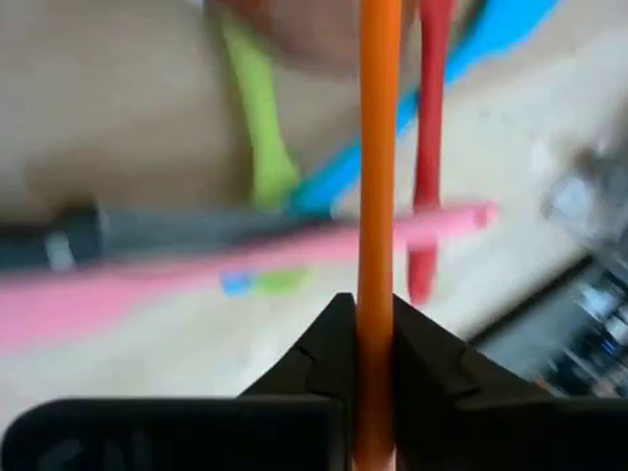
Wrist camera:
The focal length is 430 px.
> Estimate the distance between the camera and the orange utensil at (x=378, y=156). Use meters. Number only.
0.076
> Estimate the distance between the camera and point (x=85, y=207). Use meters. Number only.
0.131
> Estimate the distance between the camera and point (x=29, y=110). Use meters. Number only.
0.108
